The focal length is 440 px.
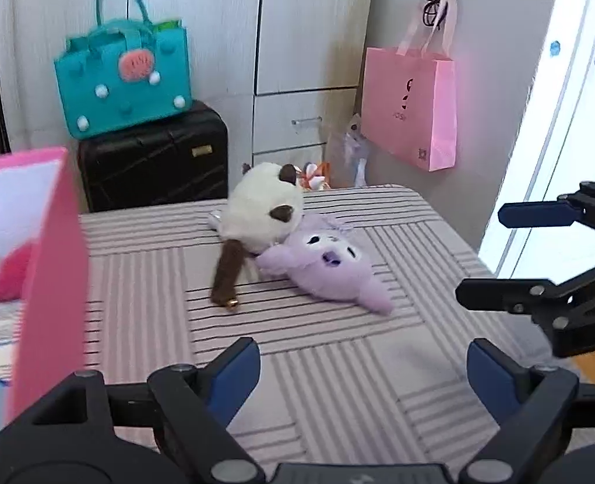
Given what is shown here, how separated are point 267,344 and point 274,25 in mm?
1016

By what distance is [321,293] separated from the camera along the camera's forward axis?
1.107 feet

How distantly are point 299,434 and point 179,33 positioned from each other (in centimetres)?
85.2

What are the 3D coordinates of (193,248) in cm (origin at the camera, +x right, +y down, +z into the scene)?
(-9.5, 0.6, 39.2)

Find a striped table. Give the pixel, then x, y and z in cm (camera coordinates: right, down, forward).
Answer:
[334, 351], at (2.5, 7.9, 30.8)

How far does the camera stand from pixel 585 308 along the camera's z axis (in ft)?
0.53

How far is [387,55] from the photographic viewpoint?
1.01m

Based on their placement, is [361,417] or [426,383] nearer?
[361,417]

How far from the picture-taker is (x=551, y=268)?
1.07m

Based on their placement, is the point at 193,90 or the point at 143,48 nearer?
the point at 143,48

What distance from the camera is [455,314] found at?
345mm

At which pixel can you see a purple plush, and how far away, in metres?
(328,269), 0.333 metres

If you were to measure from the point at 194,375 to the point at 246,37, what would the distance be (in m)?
1.13

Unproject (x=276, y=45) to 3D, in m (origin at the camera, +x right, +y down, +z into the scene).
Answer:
(-0.071, -0.540, 1.117)

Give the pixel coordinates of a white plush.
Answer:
[258, 217]

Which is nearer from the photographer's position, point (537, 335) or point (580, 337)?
point (580, 337)

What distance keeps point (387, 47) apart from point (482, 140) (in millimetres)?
457

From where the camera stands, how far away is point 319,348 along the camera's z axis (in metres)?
0.31

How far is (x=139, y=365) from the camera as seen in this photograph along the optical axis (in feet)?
0.93

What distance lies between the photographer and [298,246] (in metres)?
0.34
